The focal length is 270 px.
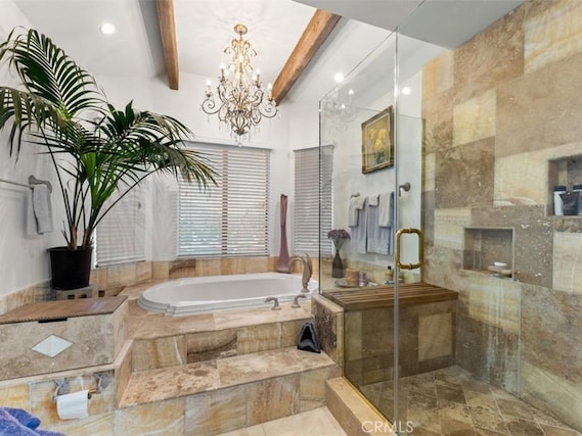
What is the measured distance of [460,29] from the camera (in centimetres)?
191

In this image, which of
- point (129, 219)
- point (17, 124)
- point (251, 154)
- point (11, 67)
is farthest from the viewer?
point (251, 154)

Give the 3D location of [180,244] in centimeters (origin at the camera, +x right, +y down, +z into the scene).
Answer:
(-130, 32, 324)

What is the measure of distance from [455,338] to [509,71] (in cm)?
193

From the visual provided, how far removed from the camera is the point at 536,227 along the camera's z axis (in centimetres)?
166

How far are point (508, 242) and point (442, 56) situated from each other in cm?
154

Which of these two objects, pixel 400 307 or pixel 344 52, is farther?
pixel 344 52

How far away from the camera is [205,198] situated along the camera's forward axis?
10.9 ft

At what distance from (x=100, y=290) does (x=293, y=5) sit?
2914 millimetres

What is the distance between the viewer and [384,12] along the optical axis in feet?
5.32

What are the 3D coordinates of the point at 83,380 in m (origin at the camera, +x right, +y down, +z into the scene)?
(-1.01, 0.79, 1.33)

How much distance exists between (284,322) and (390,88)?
2114mm

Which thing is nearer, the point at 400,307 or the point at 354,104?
the point at 400,307

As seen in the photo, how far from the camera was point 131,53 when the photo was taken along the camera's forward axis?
2624 mm

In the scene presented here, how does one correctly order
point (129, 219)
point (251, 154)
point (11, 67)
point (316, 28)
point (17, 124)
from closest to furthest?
point (17, 124) → point (11, 67) → point (316, 28) → point (129, 219) → point (251, 154)

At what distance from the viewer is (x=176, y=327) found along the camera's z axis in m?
1.92

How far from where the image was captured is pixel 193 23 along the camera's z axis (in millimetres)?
2343

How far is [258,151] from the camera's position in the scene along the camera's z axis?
352cm

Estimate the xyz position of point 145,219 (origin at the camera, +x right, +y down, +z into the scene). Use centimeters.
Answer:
(-163, 1, 308)

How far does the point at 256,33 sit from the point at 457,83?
1.76 m

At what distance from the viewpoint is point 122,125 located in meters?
1.83

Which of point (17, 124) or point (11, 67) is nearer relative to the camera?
point (17, 124)

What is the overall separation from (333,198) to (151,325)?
195cm
